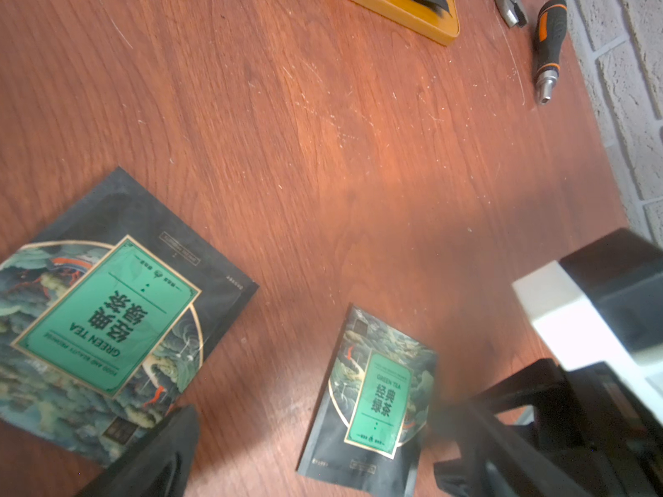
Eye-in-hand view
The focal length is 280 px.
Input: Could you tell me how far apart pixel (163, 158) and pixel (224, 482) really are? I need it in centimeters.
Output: Approx. 15.1 cm.
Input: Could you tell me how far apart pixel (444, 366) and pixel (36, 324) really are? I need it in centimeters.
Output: Approx. 23.1 cm.
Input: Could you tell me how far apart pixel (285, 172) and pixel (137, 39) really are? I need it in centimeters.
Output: Approx. 9.6 cm.
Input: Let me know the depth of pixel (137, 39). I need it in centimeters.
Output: Approx. 14.6 cm.
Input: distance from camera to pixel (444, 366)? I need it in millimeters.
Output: Approx. 210 mm.
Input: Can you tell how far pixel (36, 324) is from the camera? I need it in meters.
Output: Approx. 0.104 m.
